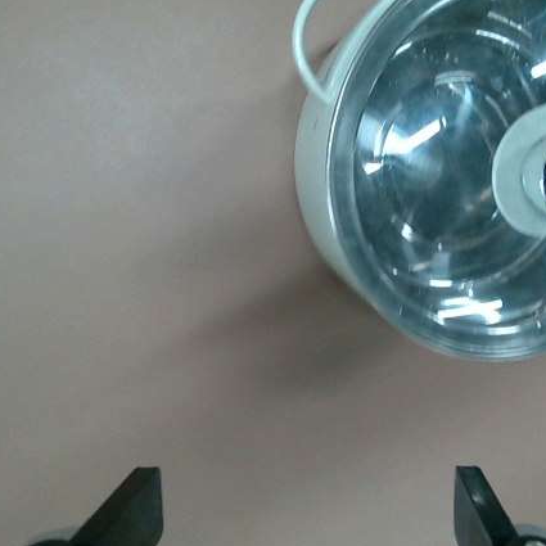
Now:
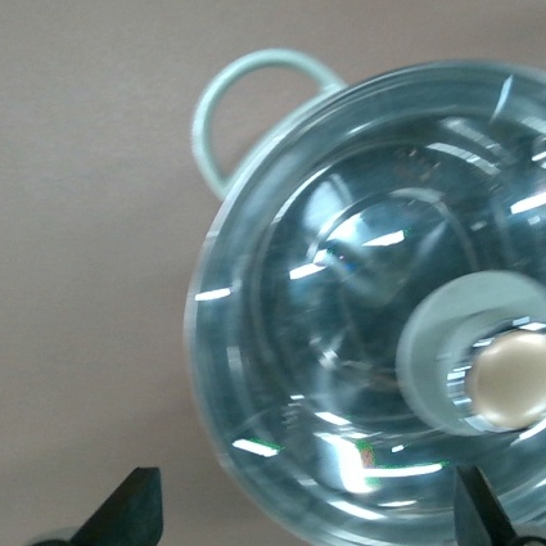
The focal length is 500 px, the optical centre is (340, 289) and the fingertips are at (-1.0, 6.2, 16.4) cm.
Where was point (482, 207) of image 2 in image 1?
[506, 76]
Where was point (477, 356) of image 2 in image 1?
out of view
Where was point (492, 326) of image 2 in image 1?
out of view
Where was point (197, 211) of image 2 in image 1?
[268, 139]
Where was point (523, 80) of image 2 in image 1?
out of view
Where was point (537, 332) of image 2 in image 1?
out of view
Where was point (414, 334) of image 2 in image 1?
[496, 168]
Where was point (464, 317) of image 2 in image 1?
[534, 143]
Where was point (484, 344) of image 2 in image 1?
out of view
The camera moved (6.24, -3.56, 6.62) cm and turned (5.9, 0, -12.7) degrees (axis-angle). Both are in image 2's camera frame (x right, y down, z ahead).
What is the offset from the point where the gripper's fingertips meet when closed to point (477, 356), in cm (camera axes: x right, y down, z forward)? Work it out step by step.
Match in image 1: out of view, so can't triangulate
Depth by eye ≈ 17.6 cm
Right of the camera = (x - centre x) × depth / focal length = (477 - 340) × 17.6 / 500 = 4.8 cm
Down from the camera = (y - centre y) × depth / focal length = (356 - 289) × 17.6 / 500 = 2.4 cm
From the fingertips = (right, down, depth) - fingertips = (4.8, 2.4, 17.6) - (-1.0, 6.2, 16.4) = (5.8, -3.8, 1.2) cm
Between the fingers? no
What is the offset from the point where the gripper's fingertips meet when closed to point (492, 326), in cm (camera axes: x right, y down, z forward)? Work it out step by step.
Match in image 1: out of view, so can't triangulate
Depth by eye ≈ 18.4 cm
Right of the camera = (x - centre x) × depth / focal length = (492 - 340) × 18.4 / 500 = 5.6 cm
Down from the camera = (y - centre y) × depth / focal length = (326 - 289) × 18.4 / 500 = 1.4 cm
From the fingertips = (right, down, depth) - fingertips = (5.6, 1.4, 18.4) - (-1.0, 6.2, 16.4) = (6.6, -4.8, 2.0) cm
Between the fingers? no
